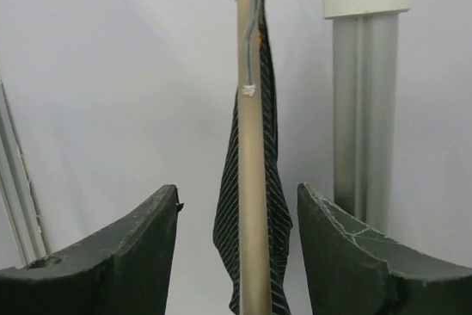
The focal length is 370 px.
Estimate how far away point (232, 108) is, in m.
0.384
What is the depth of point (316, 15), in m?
0.313
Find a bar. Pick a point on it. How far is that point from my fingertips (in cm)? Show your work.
Where the fingertips would meet: pixel (236, 190), depth ≈ 15.0 cm
Bar: pixel (364, 34), depth ≈ 10.1 cm
Forward = object depth - fingertip depth = 10.1 - 15.0 = -4.9 cm
Right of the fingertips ≈ 3.5 cm
Down from the fingertips ≈ -4.8 cm
Straight-line distance = √(forward² + right² + down²) = √((-4.9)² + 3.5² + (-4.8)²) = 7.7 cm
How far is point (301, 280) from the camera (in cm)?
40.7
